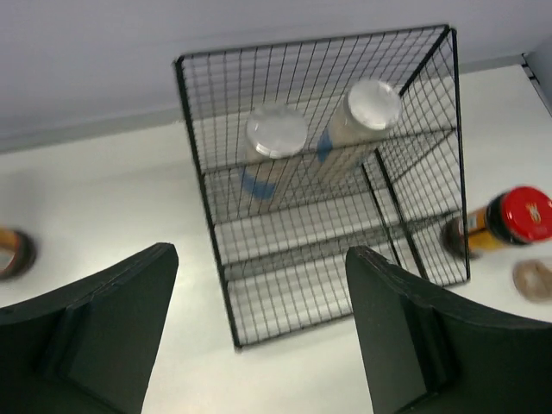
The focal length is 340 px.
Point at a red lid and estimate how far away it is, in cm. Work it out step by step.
Pixel: (526, 206)
Opposite edges: (526, 186), (526, 241)
Size in pixels = 241 − 186 = 55 px
Actual size ≈ 6.3 cm
Distance from the camera = focal length × actual size / size in pixels = 340 × 6.3 / 55 = 38.9 cm
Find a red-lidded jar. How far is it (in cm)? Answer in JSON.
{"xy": [516, 219], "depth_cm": 36.5}
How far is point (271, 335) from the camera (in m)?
0.424
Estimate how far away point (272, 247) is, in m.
0.461
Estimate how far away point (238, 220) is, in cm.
46.7
